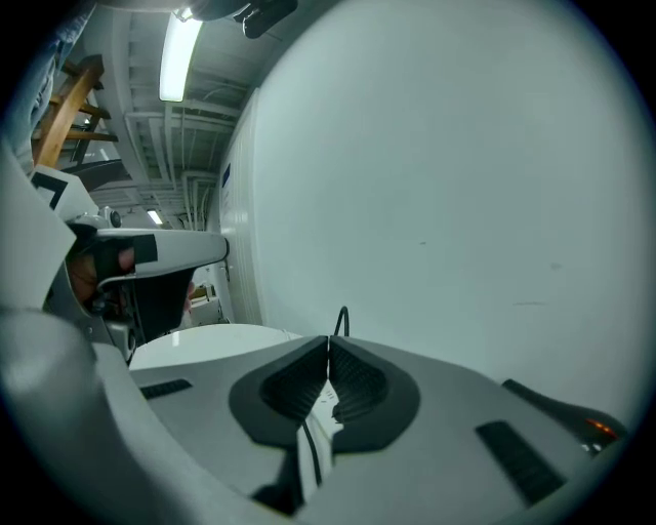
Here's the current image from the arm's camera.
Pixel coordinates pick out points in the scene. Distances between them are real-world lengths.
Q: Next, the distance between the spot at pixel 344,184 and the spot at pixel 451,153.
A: 17.8 centimetres
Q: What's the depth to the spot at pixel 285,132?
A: 37.6 centimetres
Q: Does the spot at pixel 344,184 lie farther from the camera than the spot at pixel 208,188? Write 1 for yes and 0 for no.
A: 0
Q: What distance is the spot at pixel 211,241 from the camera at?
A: 10.7 centimetres
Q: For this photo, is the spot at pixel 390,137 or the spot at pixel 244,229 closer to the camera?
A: the spot at pixel 390,137
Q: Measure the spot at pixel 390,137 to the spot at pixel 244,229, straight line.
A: 65.1 centimetres
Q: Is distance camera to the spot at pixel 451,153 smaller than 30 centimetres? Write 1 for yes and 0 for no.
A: 1
